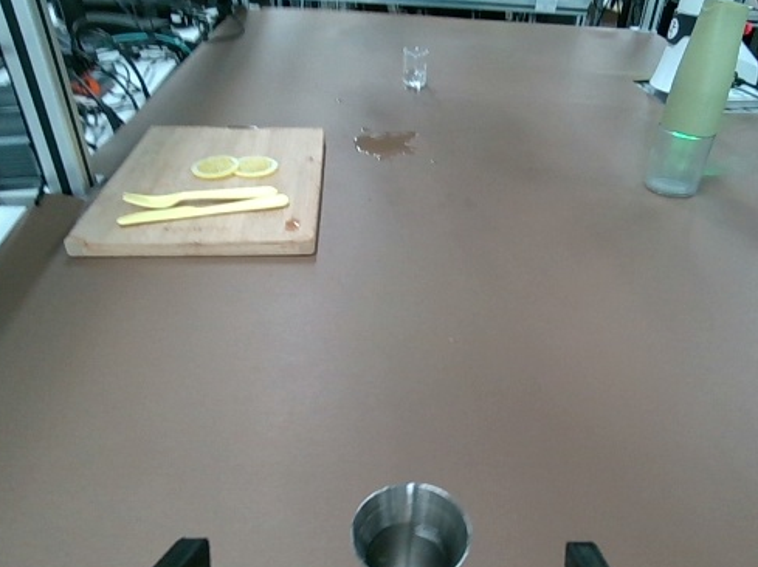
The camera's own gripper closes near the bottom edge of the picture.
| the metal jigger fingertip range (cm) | 10.9 |
